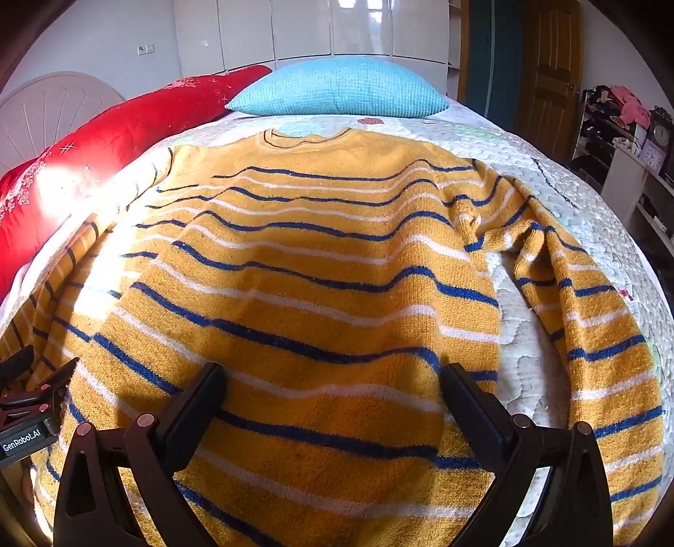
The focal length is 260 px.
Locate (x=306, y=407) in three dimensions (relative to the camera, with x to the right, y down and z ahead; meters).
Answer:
(-0.010, 0.045, 0.091)

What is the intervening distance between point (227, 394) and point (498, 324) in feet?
0.434

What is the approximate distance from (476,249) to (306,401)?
0.127 metres

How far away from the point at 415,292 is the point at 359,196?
11.6 centimetres

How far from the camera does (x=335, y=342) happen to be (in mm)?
111

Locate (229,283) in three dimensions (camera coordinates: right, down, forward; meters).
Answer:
(-0.058, -0.003, 0.137)

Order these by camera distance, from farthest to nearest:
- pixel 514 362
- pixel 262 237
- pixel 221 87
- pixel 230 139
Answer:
pixel 221 87 → pixel 230 139 → pixel 262 237 → pixel 514 362

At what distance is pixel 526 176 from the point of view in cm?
24.2

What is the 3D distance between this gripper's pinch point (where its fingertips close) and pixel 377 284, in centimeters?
4.5

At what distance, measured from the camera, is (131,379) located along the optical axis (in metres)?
0.088

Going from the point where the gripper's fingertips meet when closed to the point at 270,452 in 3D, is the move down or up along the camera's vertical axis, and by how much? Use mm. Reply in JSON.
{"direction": "down", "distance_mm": 23}

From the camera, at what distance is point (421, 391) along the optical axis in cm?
8.5

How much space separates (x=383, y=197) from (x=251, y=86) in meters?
0.455

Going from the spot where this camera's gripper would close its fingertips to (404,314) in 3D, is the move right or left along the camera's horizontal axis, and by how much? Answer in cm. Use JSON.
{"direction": "right", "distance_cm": 2.9}

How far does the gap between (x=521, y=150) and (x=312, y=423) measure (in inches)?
17.92

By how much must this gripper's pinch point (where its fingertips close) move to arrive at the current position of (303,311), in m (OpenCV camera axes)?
(-0.015, -0.026, -0.007)

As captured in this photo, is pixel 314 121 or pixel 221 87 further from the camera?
pixel 221 87

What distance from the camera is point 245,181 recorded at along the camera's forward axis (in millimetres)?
210

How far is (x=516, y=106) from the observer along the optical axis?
182.9cm

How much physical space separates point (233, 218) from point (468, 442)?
0.650 feet

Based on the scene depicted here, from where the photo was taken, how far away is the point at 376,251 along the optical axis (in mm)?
151

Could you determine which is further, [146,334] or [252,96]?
[252,96]

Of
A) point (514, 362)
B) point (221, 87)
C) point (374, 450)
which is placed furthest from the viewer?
point (221, 87)

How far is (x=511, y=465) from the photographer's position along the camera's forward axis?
0.044m

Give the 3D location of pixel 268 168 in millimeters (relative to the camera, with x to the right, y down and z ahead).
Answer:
(-63, -119, 230)

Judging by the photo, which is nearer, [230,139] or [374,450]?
[374,450]

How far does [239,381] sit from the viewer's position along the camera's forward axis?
101mm
